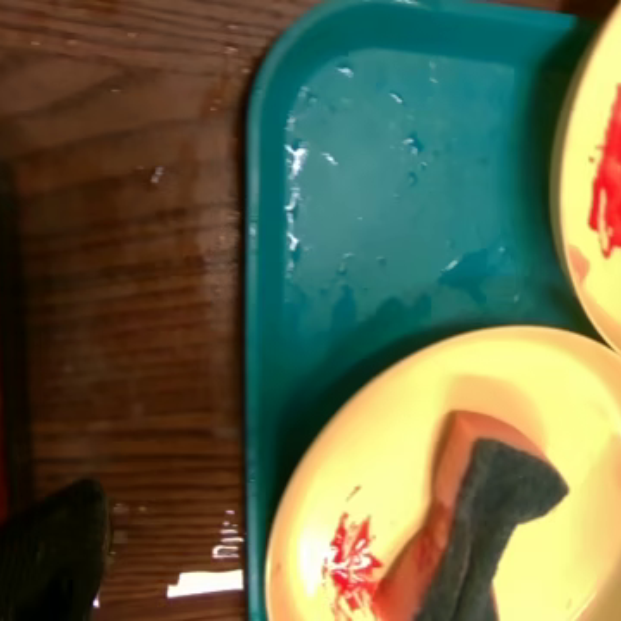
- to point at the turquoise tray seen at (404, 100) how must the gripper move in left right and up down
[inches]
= right: 0.4; up: 2.0
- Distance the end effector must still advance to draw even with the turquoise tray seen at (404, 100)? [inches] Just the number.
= 5.9
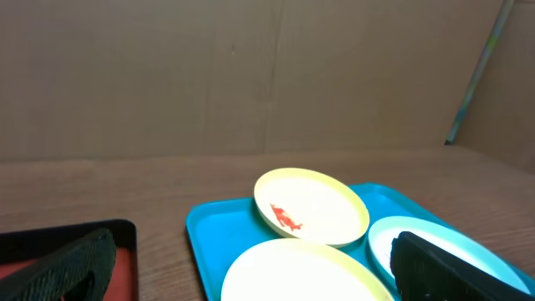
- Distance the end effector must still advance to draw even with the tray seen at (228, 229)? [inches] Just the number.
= 9.8
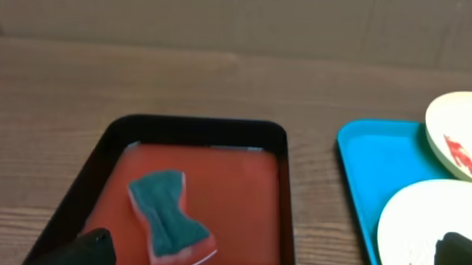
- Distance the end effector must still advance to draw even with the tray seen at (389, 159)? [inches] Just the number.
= 10.6
